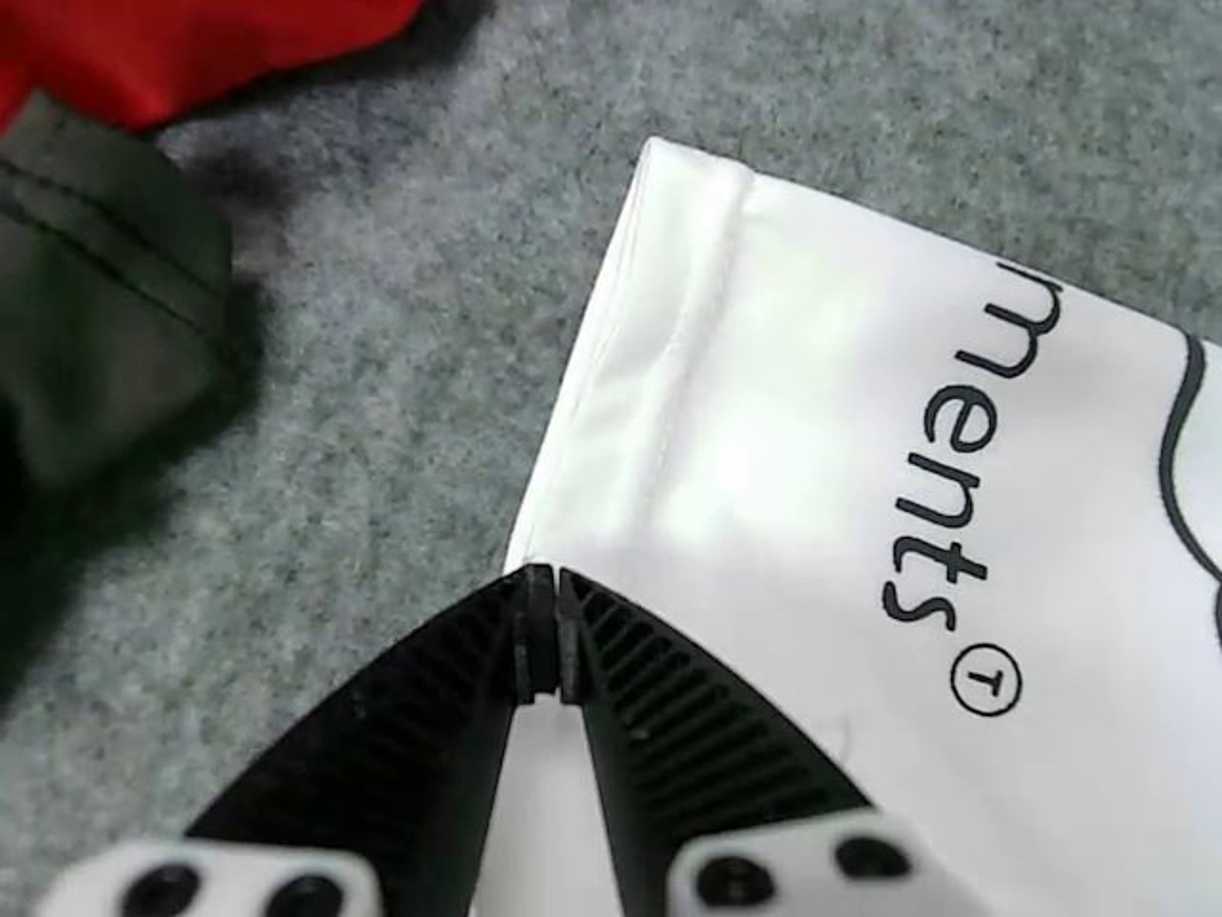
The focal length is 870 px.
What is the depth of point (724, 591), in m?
0.139
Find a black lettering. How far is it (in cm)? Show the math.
Location: (974, 400)
Endpoints: (961, 386), (961, 451)
Size in the image = 451 - 386 = 65 px
Physical size ≈ 1.1 cm
Depth = focal length * physical size / size in the image = 870 * 1.1 / 65 = 14.7 cm
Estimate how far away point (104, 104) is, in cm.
14.2
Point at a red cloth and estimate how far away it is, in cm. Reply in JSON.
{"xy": [128, 62], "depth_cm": 13.8}
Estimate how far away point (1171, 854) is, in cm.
13.7
